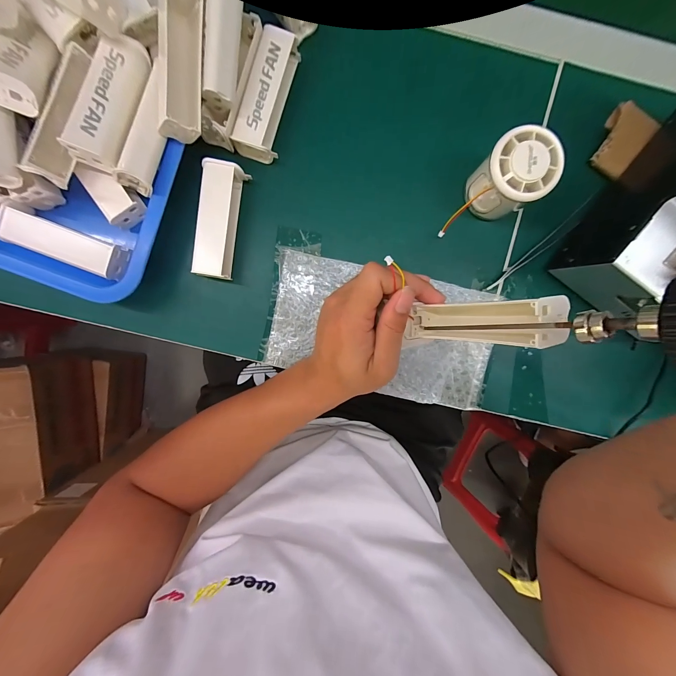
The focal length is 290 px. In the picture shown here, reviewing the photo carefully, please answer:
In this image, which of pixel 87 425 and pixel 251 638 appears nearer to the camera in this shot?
pixel 251 638

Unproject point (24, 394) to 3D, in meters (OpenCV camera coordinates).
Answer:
(-0.727, 0.131, 0.680)

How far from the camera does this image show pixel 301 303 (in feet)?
0.972

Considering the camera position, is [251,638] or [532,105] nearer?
[251,638]

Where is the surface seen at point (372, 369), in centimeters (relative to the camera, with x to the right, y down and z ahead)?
(2.6, 2.3, 22.0)

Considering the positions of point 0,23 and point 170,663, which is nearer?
point 170,663

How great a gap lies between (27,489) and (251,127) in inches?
36.41

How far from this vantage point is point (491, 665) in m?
0.176

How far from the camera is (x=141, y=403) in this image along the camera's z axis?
3.346 feet

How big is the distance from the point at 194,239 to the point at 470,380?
0.994 feet

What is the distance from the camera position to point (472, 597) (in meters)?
0.218

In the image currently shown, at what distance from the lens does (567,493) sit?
0.688 ft

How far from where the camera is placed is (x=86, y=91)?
0.224 metres

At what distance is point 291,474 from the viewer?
1.011 ft

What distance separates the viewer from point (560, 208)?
287 mm

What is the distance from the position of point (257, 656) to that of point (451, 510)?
0.928 meters

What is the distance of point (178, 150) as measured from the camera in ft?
0.838

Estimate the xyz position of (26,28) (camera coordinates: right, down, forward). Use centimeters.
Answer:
(-24.5, -24.3, 23.0)

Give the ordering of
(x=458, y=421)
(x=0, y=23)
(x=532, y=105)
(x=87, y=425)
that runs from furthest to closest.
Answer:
(x=87, y=425), (x=458, y=421), (x=532, y=105), (x=0, y=23)

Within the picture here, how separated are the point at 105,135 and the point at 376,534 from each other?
0.409m

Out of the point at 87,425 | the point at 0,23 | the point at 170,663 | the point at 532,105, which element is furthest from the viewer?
the point at 87,425

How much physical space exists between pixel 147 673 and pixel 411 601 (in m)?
0.165

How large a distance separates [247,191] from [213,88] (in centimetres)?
7.9
